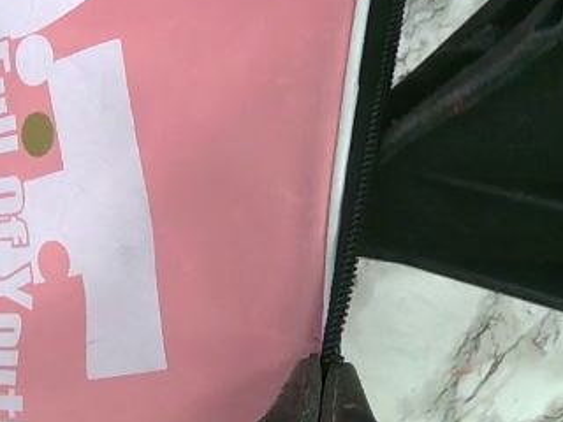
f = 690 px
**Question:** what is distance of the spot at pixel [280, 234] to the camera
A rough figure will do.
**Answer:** It's about 155 mm away.

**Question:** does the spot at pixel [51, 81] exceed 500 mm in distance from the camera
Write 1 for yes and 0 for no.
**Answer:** 0

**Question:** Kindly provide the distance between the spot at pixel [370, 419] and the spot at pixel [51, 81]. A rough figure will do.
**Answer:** Looks like 135 mm.

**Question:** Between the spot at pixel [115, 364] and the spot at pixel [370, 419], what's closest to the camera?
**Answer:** The nearer one is the spot at pixel [370, 419].

